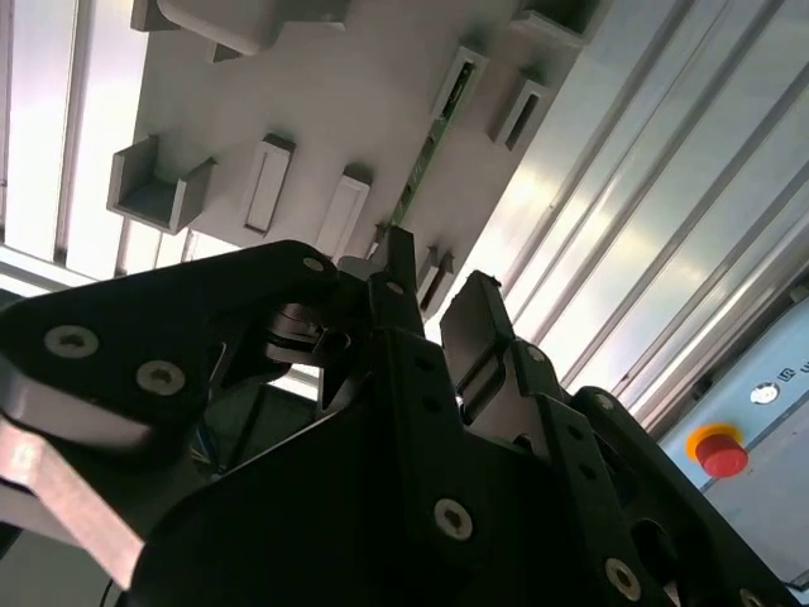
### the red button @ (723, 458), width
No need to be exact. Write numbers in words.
three centimetres

